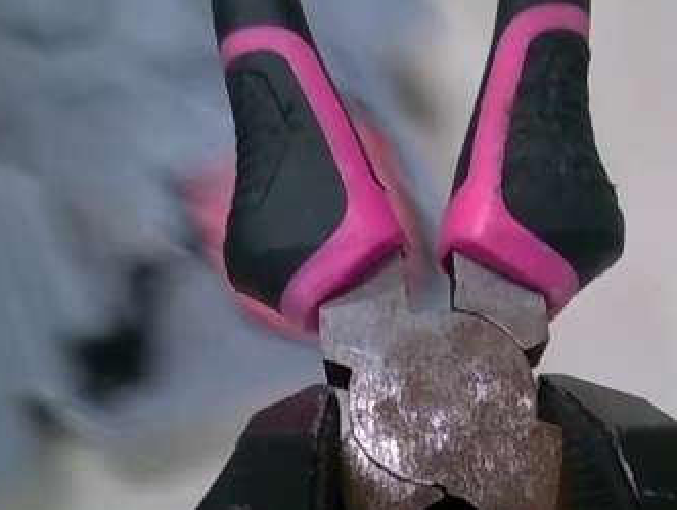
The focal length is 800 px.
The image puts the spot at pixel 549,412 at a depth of 88mm.
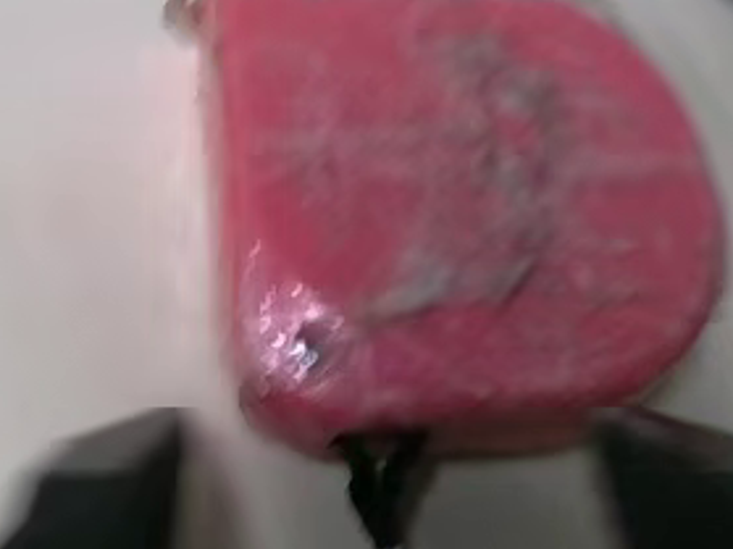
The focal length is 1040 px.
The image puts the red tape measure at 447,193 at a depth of 112mm.
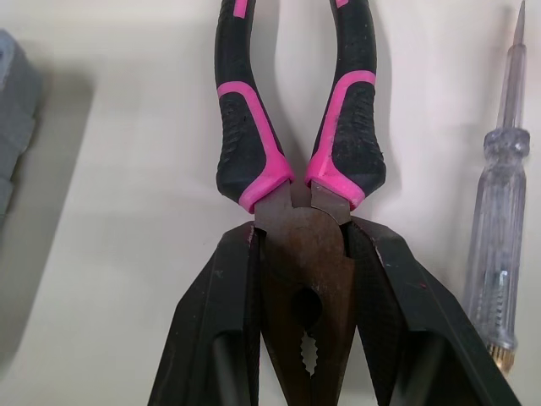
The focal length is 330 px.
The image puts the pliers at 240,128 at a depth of 98mm.
